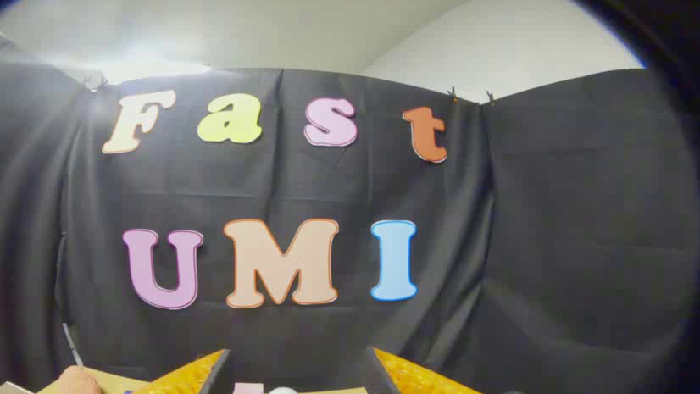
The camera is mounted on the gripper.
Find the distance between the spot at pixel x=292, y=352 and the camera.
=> roughly 796mm
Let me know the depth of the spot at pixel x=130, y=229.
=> roughly 750mm
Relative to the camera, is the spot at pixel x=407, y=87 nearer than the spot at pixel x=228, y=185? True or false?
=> false
